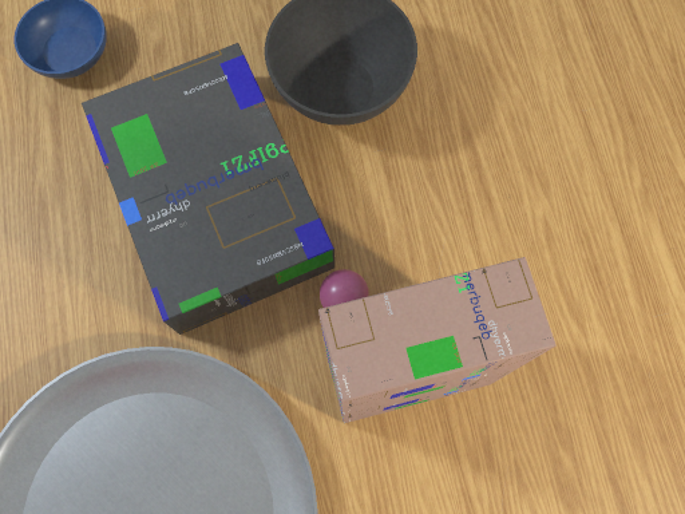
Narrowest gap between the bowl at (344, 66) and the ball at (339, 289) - 12 cm
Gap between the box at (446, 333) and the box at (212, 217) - 7 cm
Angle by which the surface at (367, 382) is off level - 0 deg
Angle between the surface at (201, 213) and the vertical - 90 deg
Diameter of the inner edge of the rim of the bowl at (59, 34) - 8 cm
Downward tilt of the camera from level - 73 deg
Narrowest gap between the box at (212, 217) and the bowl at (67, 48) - 5 cm
